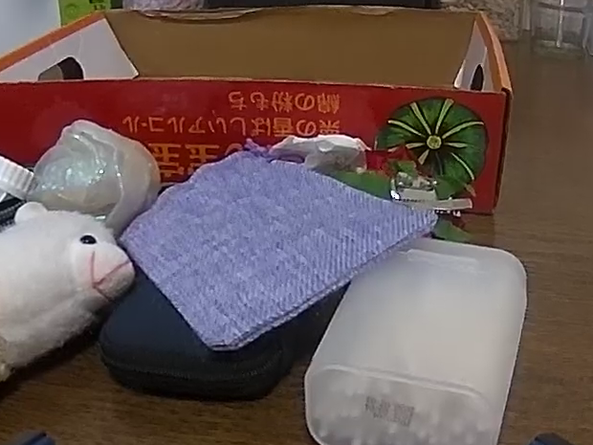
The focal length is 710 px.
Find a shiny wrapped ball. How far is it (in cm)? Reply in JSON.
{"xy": [97, 178], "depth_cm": 32.0}
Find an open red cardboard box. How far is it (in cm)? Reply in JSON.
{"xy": [235, 101], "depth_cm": 36.8}
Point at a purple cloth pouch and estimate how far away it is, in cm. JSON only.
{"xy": [274, 231], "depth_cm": 28.0}
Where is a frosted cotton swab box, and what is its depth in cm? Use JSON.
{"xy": [422, 355], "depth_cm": 22.1}
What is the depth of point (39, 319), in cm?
26.0
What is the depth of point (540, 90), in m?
0.594
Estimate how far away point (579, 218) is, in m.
0.379
